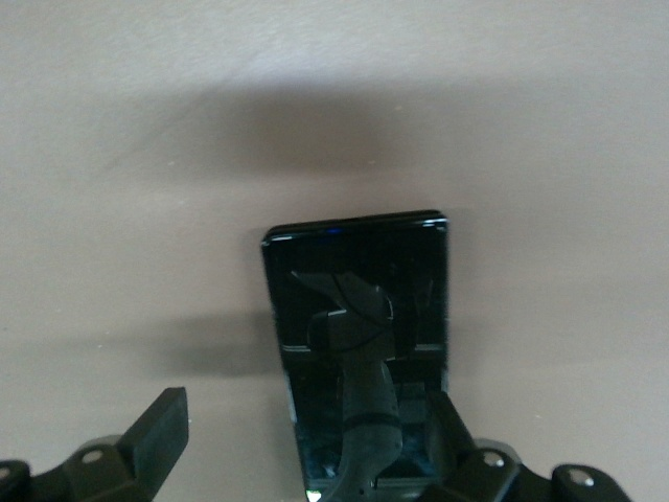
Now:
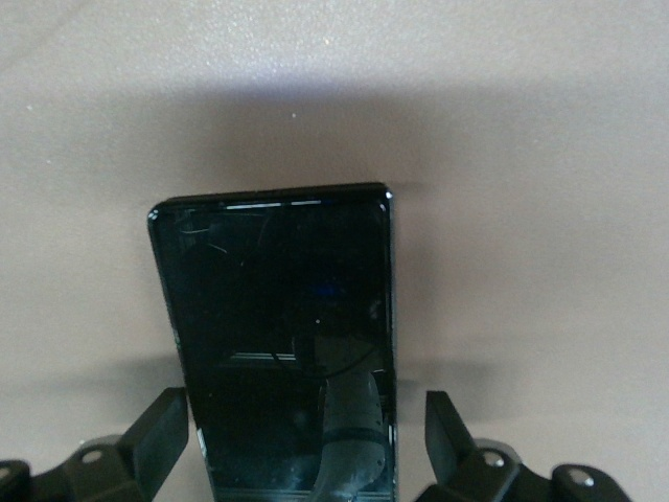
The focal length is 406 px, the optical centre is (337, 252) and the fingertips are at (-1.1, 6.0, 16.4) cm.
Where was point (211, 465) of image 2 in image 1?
[300, 435]
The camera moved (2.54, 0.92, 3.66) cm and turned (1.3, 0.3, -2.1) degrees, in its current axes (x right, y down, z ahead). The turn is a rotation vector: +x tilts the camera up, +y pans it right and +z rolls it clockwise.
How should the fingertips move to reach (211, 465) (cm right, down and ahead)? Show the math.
Match in image 1: (300, 435)
Lens distortion: small
With the camera's turn undone = (300, 435) rotated by (-1.3, -0.3, 2.1) degrees = (291, 445)
Shift in x = 291 - 211 = 80 px
Pixels from centre = 291 - 337 = -46 px
Depth = (focal length * move right - pixels from centre * move ahead) / shift = (406 * 2.54 - (-46) * 3.66) / 80 = (1031.24 - (-168.36)) / 80 = 1199.6 / 80 = 15.0 cm
Right of the camera = (x - centre x) * depth / focal length = (211 - 337) * 15.0 / 406 = -4.7 cm
Down from the camera = (y - centre y) * depth / focal length = (465 - 252) * 15.0 / 406 = 7.9 cm
From the fingertips = (right, down, depth) - fingertips = (-4.7, 7.9, 15.0) - (-1.1, 6.0, 16.4) = (-3.6, 1.9, -1.4) cm
Between the fingers? maybe
